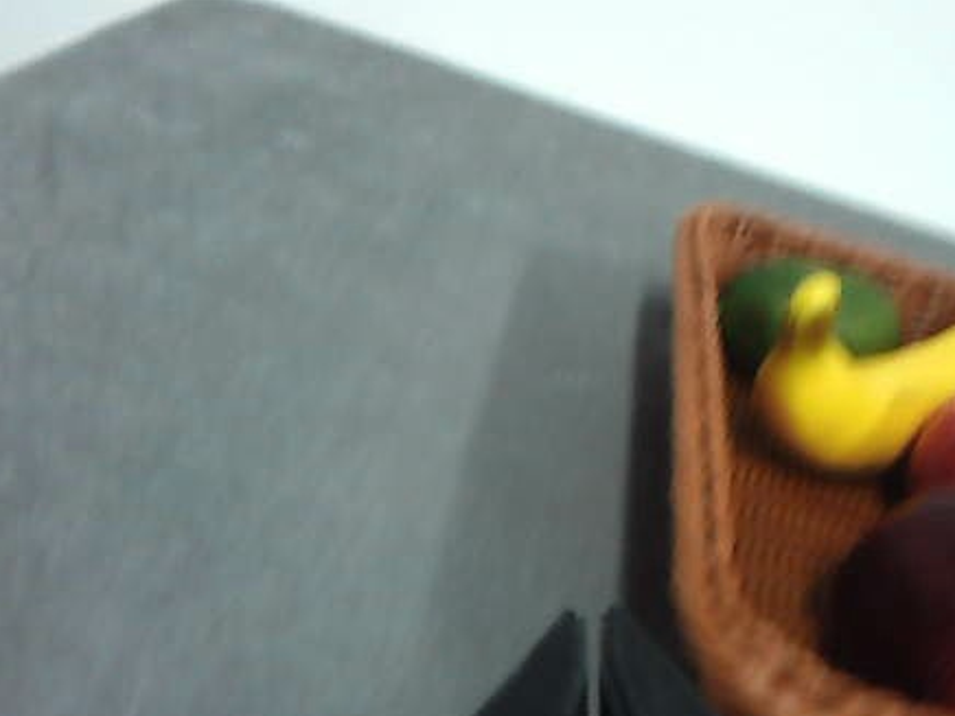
Camera view: the banana seen at (848, 410) left or right of the gripper? Use a full sentence. -> Measured against the claw, the banana seen at (848, 410) lies right.
How far away is the green fruit seen at (756, 298) from the hand's fingertips (cm)? Use a full sentence. -> The gap between the jaw tips and the green fruit seen at (756, 298) is about 30.2 cm.
Along the gripper's pointing direction, would the banana seen at (848, 410) lie beyond a 40 cm advance? Answer yes or no. -> no
